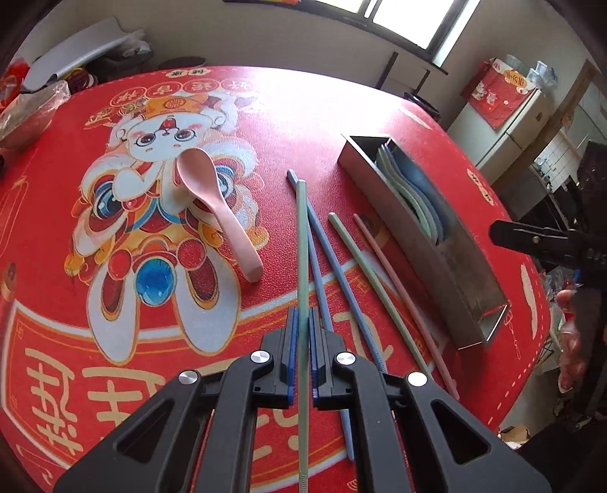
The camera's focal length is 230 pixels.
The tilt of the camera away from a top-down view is 35°.
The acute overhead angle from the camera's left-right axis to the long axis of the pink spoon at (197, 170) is 50°.
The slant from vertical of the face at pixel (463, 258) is 6°.
